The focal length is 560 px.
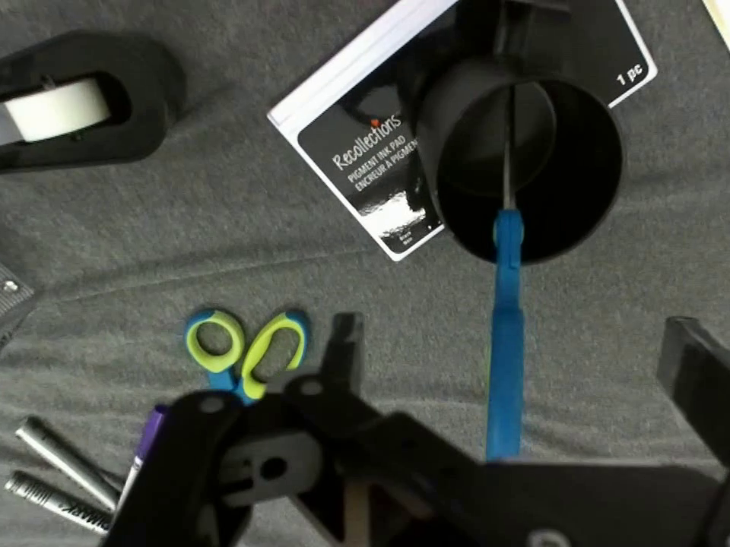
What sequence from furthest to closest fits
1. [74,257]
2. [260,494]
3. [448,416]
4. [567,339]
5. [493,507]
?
[448,416], [567,339], [74,257], [260,494], [493,507]

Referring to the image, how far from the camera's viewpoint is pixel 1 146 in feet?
1.024

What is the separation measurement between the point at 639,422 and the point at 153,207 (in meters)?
0.429

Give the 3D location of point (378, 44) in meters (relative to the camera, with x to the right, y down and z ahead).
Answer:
(0.008, -0.134, 0.327)

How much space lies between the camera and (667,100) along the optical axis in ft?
1.143

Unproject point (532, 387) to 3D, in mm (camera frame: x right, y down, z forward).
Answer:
(139, 95, 453)

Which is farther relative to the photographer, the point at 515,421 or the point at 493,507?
the point at 515,421

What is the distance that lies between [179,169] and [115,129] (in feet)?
0.245

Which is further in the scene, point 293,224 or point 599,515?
point 293,224

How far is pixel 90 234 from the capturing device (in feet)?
1.279

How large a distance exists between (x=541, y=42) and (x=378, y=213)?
0.146 m

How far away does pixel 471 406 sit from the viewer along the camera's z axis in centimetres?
46.0

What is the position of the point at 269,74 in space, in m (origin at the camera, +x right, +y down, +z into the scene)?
(-0.057, -0.120, 0.343)

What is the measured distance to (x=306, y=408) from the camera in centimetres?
10.9

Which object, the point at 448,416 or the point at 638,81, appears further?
the point at 448,416

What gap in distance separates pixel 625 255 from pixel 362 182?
0.664 feet

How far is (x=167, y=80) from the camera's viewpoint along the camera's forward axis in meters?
0.340

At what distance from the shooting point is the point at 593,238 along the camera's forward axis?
0.392 metres

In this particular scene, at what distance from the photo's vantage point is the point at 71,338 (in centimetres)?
42.4

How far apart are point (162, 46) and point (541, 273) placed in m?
0.288

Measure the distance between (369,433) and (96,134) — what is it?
10.47 inches

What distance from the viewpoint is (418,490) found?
8.0 centimetres

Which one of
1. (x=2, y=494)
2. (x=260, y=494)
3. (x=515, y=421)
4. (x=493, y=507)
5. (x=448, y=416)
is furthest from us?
(x=2, y=494)
